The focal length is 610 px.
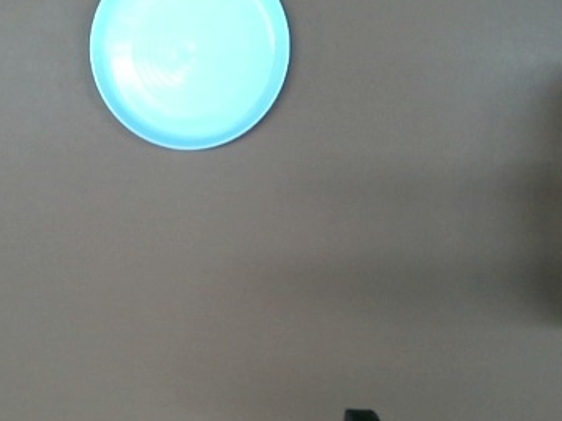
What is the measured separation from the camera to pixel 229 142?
1.953 ft

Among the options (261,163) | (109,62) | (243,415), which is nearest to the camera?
(109,62)

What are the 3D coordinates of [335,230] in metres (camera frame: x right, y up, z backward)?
(0.052, -0.020, -0.616)

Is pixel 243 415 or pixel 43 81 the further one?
pixel 243 415

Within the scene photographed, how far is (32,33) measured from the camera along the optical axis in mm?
564

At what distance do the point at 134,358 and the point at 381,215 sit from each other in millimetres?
289

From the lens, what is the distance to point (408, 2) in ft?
1.93

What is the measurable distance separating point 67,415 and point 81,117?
31.5 centimetres

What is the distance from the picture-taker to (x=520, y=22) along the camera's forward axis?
1.964ft

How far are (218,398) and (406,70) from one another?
0.38 metres

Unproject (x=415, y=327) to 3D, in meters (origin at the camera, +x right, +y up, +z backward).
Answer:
(0.133, -0.118, -0.637)

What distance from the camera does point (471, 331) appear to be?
64.2cm

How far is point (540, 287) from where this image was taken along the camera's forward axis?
64.0 centimetres

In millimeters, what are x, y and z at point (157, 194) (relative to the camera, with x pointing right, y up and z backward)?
(-123, 16, -597)

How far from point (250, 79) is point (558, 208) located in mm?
323

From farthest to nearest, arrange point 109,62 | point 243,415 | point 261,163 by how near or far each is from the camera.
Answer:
point 243,415 > point 261,163 > point 109,62

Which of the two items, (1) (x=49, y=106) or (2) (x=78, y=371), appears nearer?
(1) (x=49, y=106)

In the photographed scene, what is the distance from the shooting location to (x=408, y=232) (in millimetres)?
622

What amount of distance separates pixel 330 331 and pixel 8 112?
390mm

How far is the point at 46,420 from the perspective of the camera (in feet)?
2.05

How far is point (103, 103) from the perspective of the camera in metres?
0.58

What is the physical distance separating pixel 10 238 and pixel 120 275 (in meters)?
0.12
